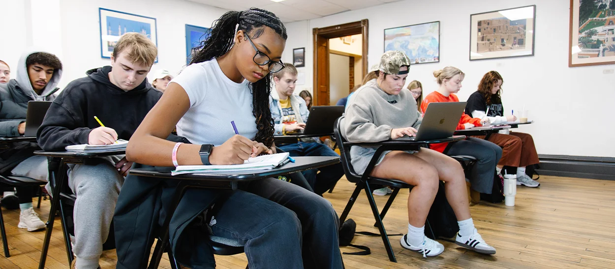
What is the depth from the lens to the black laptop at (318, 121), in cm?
273.4
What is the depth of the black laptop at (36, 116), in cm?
201.4
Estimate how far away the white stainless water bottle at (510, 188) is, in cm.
321.9
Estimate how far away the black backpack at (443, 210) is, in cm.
228.5
